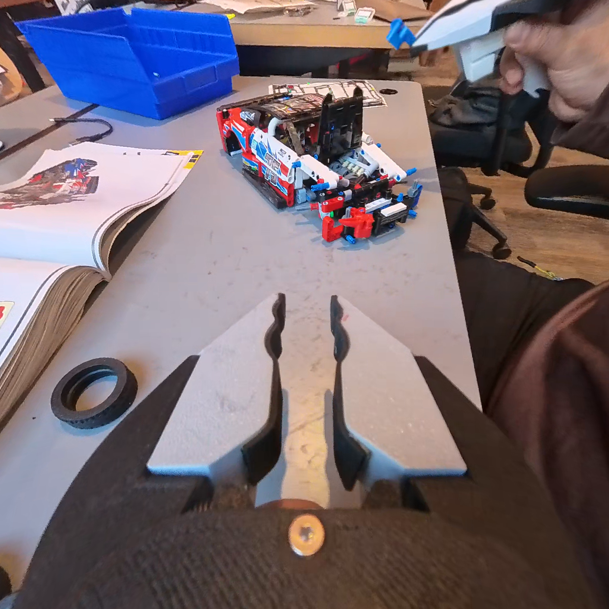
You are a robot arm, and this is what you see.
How much more distant than the black tyre at x=94, y=392 is the point at x=489, y=29? (Unit: mm)
Answer: Approximately 77 millimetres.
distance camera the open instruction book at x=48, y=207
(Unit: mm)
Answer: Approximately 281 millimetres.
Check which of the point at x=119, y=374 and the point at x=395, y=264 is farther from the camera.
Answer: The point at x=395, y=264.
So which is further, the grey table at x=191, y=277 or the point at x=159, y=127?
Answer: The point at x=159, y=127.
Depth order question: does the point at x=351, y=183 come after the point at x=138, y=25 going away from the camera? Write 1 for yes and 0 for no.
Answer: 0
